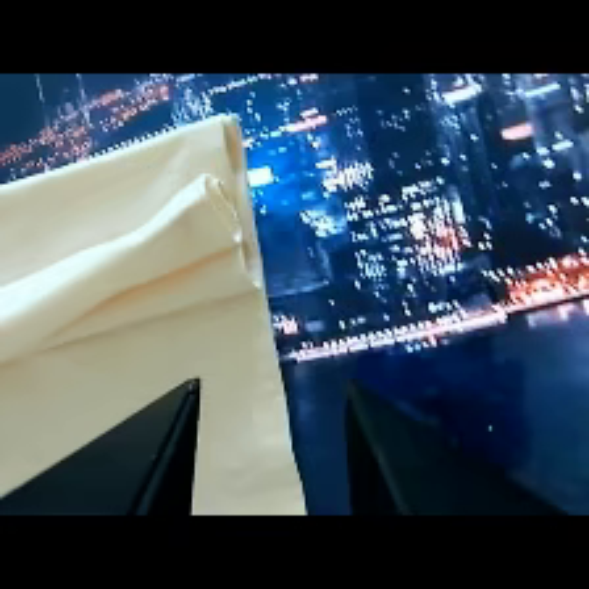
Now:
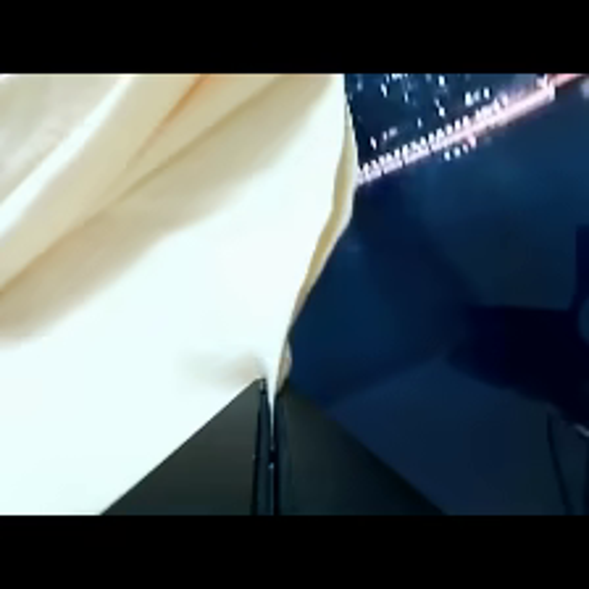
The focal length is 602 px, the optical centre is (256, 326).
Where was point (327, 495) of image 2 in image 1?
on the gripper
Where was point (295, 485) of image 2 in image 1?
on the gripper
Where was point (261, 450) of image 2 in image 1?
on the gripper
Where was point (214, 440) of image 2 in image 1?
on the gripper
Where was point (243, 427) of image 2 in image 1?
on the gripper
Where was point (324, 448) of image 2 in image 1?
on the gripper
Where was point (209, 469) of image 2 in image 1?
on the gripper
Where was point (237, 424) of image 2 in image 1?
on the gripper
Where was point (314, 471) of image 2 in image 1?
on the gripper
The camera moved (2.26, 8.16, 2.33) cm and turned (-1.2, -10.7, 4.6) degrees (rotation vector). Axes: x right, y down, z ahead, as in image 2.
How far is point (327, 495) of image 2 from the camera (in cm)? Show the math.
Match in image 1: it moves with the camera, so can't triangulate
Estimated depth: about 9.7 cm
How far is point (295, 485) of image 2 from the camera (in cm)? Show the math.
Match in image 1: it moves with the camera, so can't triangulate
Estimated depth: about 10.2 cm
